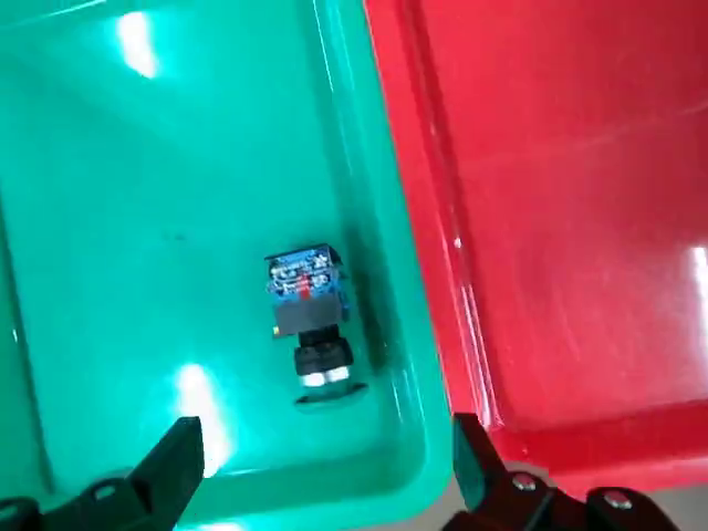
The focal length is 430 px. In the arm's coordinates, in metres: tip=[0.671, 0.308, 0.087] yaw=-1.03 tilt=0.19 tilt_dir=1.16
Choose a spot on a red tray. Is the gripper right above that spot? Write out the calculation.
Red tray: at (549, 118)
Going straight down, the gripper lands at: (356, 373)
Gap right in the image ≈ 0.104 m
Gap up in the image ≈ 0.136 m
Image right, in the arm's axes = (cos(yaw), sin(yaw)) = (cos(-1.03), sin(-1.03)) = (0.515, -0.857)
Image up, in the arm's axes = (-sin(yaw), cos(yaw)) = (0.857, 0.515)
Move = gap right · image right + gap up · image up = 0.104 · (0.515, -0.857) + 0.136 · (0.857, 0.515) = (0.170, -0.019) m
Target = tip + move = (0.671, 0.308) + (0.170, -0.019) = (0.841, 0.289) m
Distance to move = √(0.170² + (-0.019)²) = 0.171 m
Lined up (within 0.02 m)? 0.171 ≥ 0.02, so no
